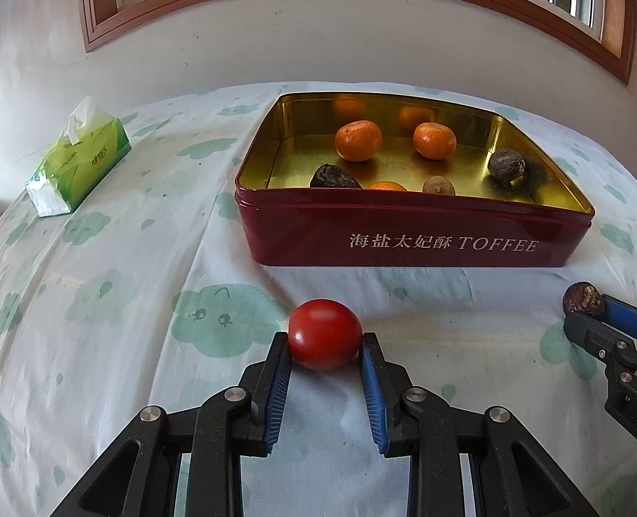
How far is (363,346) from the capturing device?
109 millimetres

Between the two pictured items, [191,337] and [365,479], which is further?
[191,337]

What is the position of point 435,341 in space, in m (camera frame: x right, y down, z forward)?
(0.058, 0.041, 0.128)

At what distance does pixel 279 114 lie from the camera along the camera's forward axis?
0.785 feet

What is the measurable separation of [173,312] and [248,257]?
0.184ft

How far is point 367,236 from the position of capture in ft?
0.472

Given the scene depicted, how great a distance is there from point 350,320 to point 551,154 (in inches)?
16.56

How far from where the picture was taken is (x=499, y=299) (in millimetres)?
141

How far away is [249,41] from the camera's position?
0.480 metres

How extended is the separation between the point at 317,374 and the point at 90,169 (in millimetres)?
324

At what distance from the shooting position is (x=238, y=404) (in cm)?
7.0

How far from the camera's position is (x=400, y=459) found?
0.091 m

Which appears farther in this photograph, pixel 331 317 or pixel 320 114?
pixel 320 114

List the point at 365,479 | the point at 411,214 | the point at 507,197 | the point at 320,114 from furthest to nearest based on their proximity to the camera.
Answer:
the point at 320,114 → the point at 507,197 → the point at 411,214 → the point at 365,479

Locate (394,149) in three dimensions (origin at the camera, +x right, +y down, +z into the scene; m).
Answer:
(0.074, -0.107, 0.257)

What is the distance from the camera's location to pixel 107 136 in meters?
0.255

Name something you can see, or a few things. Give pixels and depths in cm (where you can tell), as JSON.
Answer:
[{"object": "red toffee tin", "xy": [415, 236], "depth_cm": 14.2}, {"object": "passion fruit", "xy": [583, 302]}, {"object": "green tissue pack", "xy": [78, 163]}, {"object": "red tomato", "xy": [324, 340], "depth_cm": 10.5}]

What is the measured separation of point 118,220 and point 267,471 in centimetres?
22.7
